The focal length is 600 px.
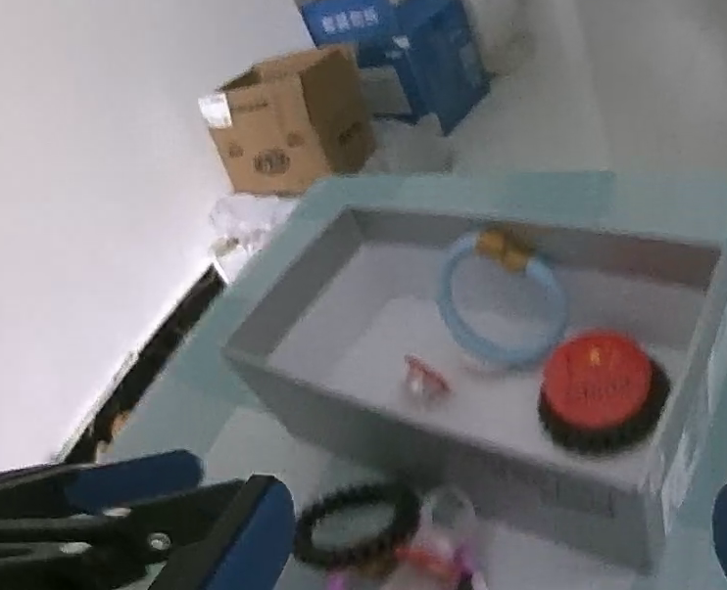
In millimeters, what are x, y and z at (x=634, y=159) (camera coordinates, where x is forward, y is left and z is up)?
(1000, -483, 253)

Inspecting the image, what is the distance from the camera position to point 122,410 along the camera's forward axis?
1.047 m

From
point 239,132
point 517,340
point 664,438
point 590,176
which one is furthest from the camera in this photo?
point 239,132

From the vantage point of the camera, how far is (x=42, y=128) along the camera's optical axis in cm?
91.7

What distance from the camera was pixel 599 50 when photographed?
1.394 metres

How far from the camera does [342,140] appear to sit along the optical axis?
1048 millimetres

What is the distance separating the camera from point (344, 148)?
1054 millimetres

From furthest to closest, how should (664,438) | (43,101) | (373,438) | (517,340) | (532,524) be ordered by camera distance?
(43,101), (517,340), (373,438), (532,524), (664,438)

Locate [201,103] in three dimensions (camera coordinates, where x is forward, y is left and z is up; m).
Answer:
(1.071, 0.317, 0.354)

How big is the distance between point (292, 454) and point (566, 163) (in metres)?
0.958

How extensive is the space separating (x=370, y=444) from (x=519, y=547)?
65mm

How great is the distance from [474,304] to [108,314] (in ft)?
3.115

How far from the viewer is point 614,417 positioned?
20.1 cm

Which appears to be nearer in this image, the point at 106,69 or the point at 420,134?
the point at 106,69

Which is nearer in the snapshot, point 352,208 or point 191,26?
point 352,208

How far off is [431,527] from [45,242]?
3.222ft

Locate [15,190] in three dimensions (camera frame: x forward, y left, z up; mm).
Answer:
(899, 606, 177)

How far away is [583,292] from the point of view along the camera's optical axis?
0.229 metres

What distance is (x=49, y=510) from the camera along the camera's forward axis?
0.192m

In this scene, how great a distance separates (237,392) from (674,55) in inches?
54.25

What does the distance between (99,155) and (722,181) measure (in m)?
1.015

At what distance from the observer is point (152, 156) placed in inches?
42.79

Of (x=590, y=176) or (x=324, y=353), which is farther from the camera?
(x=590, y=176)
